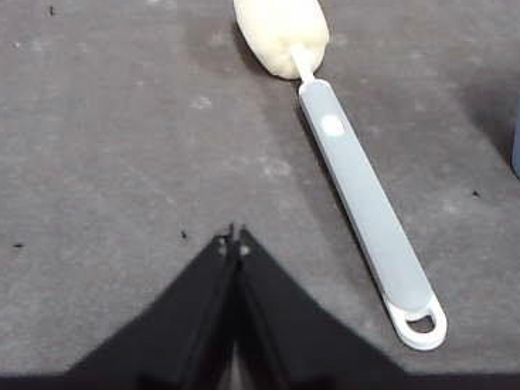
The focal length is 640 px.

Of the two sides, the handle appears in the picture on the right.
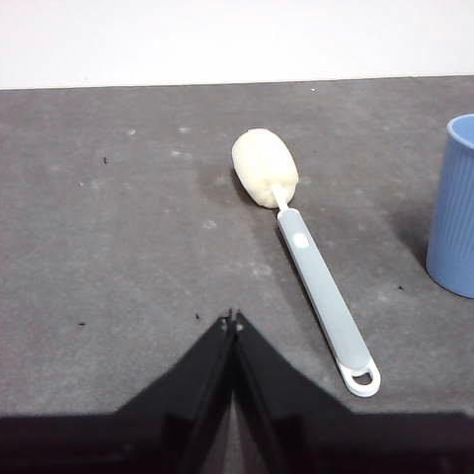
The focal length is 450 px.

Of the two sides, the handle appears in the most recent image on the right.
